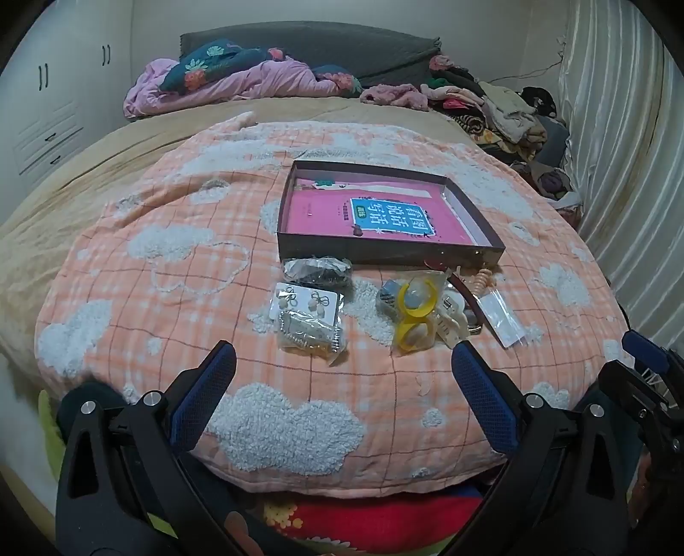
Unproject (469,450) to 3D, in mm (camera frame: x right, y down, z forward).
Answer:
(132, 183, 201)

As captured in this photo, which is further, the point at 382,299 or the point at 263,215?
the point at 263,215

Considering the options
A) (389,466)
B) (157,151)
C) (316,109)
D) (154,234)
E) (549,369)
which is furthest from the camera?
(316,109)

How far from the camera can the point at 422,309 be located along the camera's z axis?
22.9cm

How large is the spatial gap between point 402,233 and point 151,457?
1.208 ft

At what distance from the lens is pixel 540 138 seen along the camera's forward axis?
1.306m

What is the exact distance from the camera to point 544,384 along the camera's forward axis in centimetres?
22.5

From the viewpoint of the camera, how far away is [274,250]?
12.51 inches

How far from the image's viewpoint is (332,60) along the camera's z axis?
154.6 cm

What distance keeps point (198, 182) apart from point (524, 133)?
193.1 centimetres

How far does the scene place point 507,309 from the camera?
274 millimetres

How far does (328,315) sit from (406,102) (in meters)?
1.559

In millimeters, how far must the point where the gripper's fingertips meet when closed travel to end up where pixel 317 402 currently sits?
111

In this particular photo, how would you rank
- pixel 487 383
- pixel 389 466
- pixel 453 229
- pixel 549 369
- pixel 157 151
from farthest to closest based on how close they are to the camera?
pixel 157 151, pixel 453 229, pixel 549 369, pixel 389 466, pixel 487 383

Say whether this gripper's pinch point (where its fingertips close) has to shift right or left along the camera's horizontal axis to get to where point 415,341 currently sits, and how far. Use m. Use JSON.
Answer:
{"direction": "right", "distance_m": 0.072}

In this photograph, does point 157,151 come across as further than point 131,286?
Yes

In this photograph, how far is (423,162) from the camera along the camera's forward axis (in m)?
0.630

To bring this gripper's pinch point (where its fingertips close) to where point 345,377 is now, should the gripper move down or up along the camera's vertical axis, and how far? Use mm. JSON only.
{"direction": "down", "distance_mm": 59}

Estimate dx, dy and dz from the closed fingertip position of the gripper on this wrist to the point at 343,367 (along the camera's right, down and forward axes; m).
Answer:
(0.002, 0.051, 0.099)

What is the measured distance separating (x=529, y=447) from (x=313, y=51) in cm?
228.8

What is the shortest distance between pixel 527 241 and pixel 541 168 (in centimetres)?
145.4

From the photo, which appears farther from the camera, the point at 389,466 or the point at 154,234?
the point at 154,234

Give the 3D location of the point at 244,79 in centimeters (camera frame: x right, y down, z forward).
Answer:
(-55.5, -110.7, 113.6)

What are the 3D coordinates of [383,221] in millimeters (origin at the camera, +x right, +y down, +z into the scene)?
(63, -75, 380)

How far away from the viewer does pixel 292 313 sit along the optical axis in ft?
0.786

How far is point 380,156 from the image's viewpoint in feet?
1.942

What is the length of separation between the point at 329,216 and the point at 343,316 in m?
0.166
